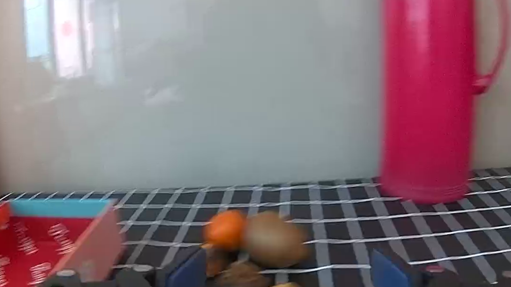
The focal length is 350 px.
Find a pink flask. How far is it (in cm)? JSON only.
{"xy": [428, 59], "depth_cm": 38.2}
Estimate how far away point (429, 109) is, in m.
0.402
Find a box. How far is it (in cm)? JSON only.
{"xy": [98, 239], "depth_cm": 29.4}
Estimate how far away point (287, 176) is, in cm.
54.6
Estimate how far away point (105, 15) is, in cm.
46.1
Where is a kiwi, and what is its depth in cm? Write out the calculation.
Position in the image: (276, 244)
Endpoints: (243, 239), (306, 239)
Size in the image = 306 - 243 = 63 px
Real size ≈ 5.8 cm
Depth = focal length * real size / size in the image = 350 * 5.8 / 63 = 32.2 cm
